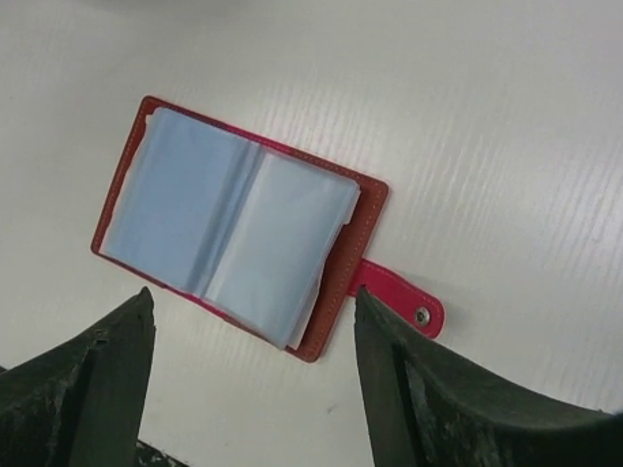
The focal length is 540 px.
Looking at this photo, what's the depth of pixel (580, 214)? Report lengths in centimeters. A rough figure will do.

I'd say 26 cm.

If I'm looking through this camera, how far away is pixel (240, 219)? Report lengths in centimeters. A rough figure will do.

Its depth is about 30 cm.

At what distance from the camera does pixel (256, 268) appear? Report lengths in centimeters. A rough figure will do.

It's roughly 29 cm from the lens.

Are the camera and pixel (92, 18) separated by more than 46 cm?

nope

